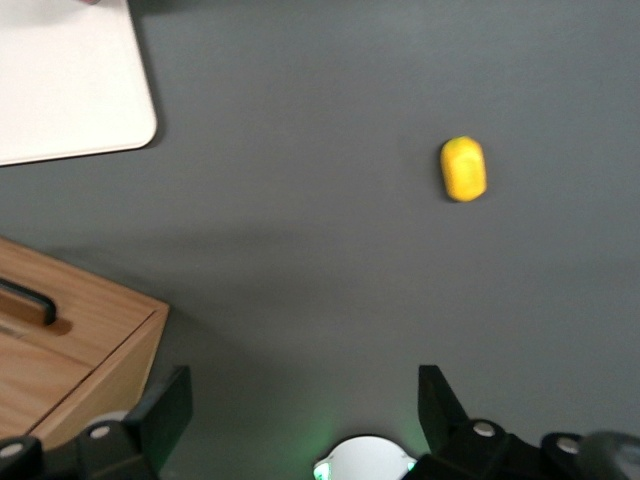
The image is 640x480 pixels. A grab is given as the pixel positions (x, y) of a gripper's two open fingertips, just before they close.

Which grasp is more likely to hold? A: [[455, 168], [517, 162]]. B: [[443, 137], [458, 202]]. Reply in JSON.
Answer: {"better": "B", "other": "finger_hits_object"}

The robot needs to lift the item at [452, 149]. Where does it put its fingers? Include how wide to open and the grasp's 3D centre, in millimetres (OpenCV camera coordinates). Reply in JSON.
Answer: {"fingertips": [[434, 174], [484, 162]], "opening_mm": 65, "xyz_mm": [173, -93, 493]}

